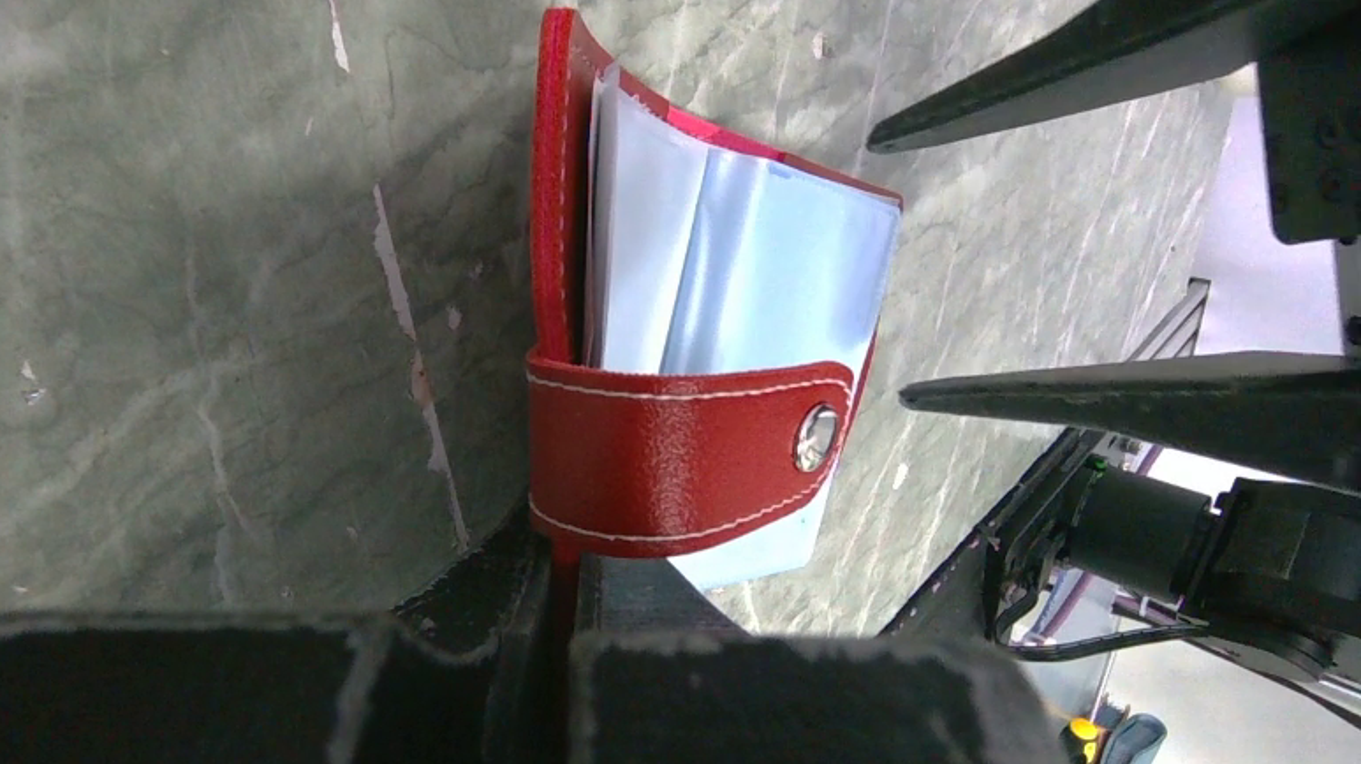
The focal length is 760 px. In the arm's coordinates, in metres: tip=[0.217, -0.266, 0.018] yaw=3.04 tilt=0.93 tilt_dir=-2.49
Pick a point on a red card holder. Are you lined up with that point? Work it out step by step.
Red card holder: pixel (668, 470)
Spot straight below the gripper: (553, 468)
Gap right in the picture ≈ -0.030 m (measured parallel to the ground, though from here the point appears right of the landing spot)
Gap up in the picture ≈ 0.027 m
Picture right, in the arm's axes = (cos(yaw), sin(yaw)) = (cos(3.04), sin(3.04)) = (-0.995, 0.101)
Picture up, in the arm's axes = (-sin(yaw), cos(yaw)) = (-0.101, -0.995)
Move = gap right × picture right + gap up × picture up = -0.030 × (-0.995, 0.101) + 0.027 × (-0.101, -0.995) = (0.027, -0.030) m
Goal = tip + move = (0.217, -0.266) + (0.027, -0.030) = (0.244, -0.296) m
Length of the move = √(0.027² + (-0.030)²) = 0.040 m
Lined up (within 0.02 m)? 0.040 ≥ 0.02, so no
